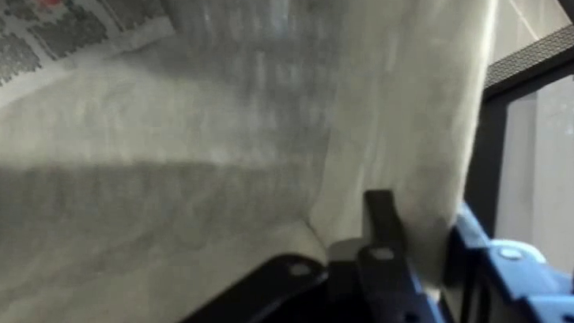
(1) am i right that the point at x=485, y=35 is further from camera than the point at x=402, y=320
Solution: yes
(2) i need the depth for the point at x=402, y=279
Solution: 4.4 inches
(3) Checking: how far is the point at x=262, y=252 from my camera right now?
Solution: 8.6 inches
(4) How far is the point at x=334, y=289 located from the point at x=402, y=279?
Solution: 0.6 inches
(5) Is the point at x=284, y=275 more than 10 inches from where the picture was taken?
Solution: no
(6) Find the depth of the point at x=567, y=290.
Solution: 4.5 inches
